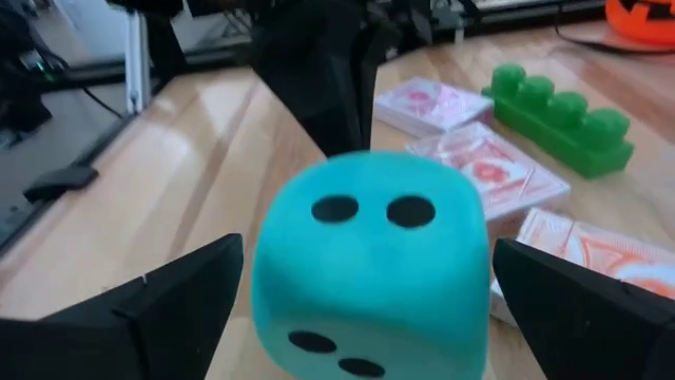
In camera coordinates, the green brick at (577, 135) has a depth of 23 cm.
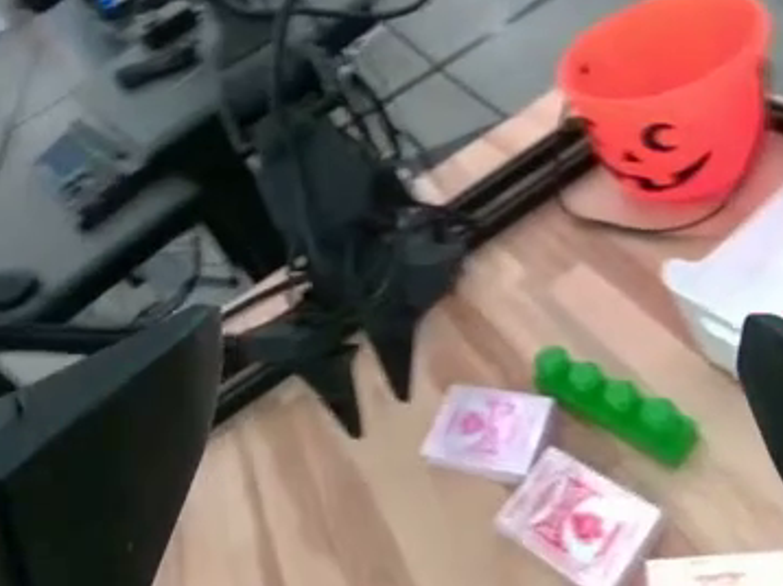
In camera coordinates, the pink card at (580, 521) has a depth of 46 cm.
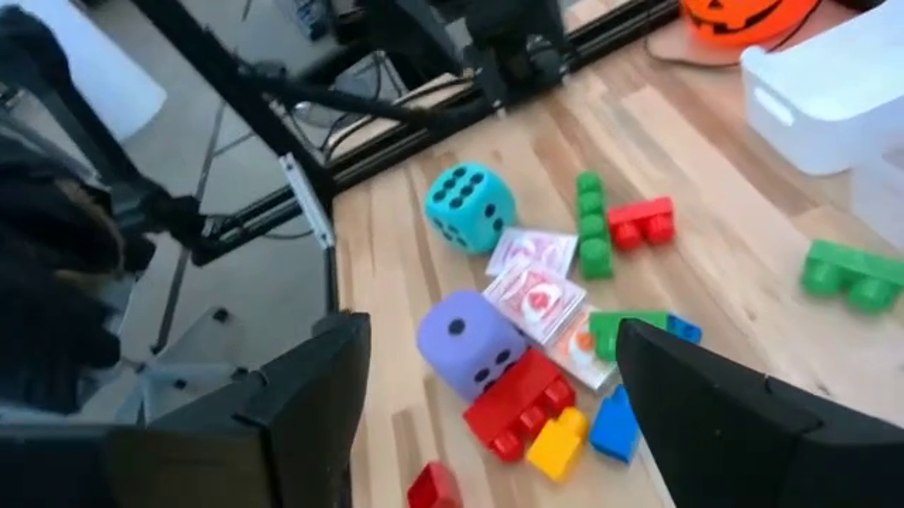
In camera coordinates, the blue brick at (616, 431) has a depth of 36 cm.
